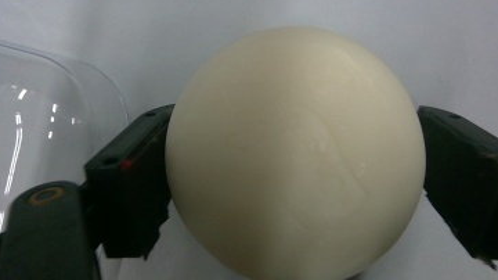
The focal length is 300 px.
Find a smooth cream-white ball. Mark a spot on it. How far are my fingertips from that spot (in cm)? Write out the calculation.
Where the fingertips would meet: pixel (295, 133), depth: about 11.4 cm
Smooth cream-white ball: pixel (295, 146), depth: about 6.9 cm
Forward = object depth - fingertip depth = 6.9 - 11.4 = -4.5 cm
Right of the fingertips: about -0.4 cm
Down from the fingertips: about 0.0 cm
Straight-line distance = sqrt(forward^2 + right^2 + down^2) = sqrt((-4.5)^2 + (-0.4)^2 + 0.0^2) = 4.5 cm
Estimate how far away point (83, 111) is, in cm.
10.7
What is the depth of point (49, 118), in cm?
10.8
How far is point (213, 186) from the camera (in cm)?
6.6
